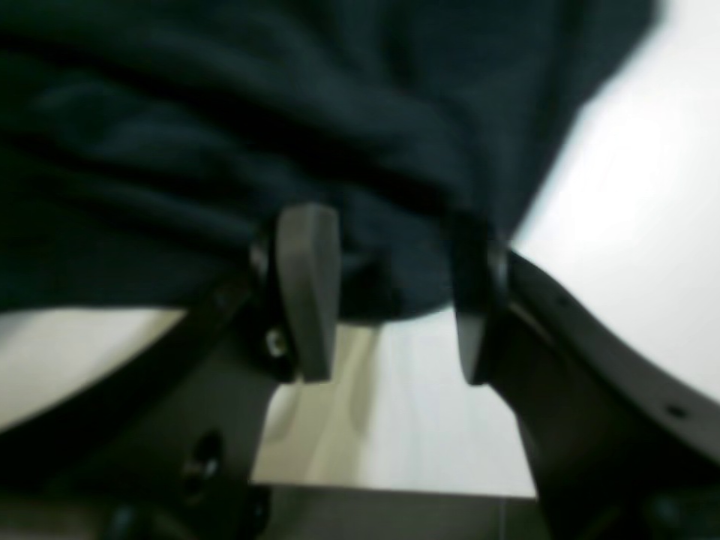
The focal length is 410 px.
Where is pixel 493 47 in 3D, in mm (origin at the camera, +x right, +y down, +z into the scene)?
(49, -81, 146)

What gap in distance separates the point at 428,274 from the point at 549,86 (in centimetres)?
8.2

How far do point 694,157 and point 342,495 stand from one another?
0.18 metres

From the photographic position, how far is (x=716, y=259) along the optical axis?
15.1 cm

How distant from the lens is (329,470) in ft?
0.47

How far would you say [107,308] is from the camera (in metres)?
0.14

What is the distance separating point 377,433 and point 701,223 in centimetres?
15.0

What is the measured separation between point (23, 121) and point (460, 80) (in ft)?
0.48

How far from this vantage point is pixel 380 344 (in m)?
0.14

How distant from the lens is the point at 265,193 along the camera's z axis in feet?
0.47

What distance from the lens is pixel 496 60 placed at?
145 mm

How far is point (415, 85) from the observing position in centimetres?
14.6

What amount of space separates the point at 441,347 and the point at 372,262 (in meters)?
0.04

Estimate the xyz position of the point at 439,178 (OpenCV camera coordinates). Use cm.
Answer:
(2.8, -3.2, 14.0)

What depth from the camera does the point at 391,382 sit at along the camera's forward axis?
14.6 centimetres

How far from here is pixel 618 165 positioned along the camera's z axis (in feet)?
0.50

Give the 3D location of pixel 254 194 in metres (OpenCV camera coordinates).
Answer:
(-0.035, -0.025, 0.142)

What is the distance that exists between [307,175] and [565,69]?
0.10 m
